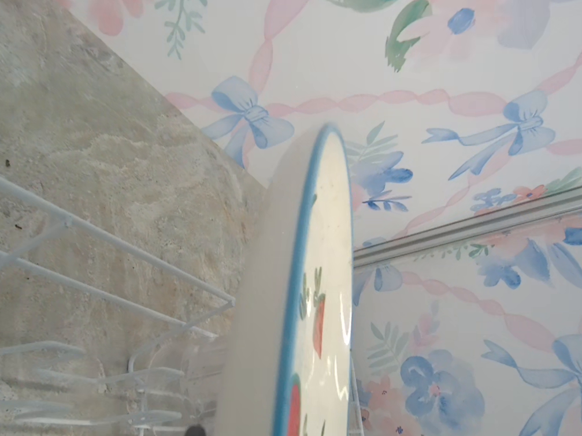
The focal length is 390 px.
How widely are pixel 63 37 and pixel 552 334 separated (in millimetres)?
860

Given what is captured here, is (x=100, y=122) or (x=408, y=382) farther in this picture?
(x=408, y=382)

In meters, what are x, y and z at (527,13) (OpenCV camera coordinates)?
(0.254, -0.211, 0.483)

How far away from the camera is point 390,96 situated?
554 mm

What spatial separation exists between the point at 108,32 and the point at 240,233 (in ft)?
0.955

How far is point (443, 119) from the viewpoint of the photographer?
1.999 feet

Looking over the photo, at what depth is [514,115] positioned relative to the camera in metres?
0.624

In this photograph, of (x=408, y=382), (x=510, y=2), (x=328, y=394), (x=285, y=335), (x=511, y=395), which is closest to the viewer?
(x=285, y=335)

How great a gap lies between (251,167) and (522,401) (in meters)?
0.599

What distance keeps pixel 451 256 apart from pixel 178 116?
646 millimetres

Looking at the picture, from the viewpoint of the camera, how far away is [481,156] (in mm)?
698

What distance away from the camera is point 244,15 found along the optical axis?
16.37 inches

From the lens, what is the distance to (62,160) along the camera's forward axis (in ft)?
1.003

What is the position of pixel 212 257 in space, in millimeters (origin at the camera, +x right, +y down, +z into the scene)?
(-101, 46, 471)

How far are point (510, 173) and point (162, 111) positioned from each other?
60.3cm

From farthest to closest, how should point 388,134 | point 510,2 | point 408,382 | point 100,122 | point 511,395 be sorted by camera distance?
1. point 408,382
2. point 511,395
3. point 388,134
4. point 510,2
5. point 100,122

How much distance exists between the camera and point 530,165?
73.5cm

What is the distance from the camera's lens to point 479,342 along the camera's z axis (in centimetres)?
80.0

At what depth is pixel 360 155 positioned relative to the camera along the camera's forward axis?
65.1 cm

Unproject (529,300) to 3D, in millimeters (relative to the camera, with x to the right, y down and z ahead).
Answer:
(426, 142, 794)

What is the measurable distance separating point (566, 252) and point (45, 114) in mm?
870

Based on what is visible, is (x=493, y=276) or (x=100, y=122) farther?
(x=493, y=276)
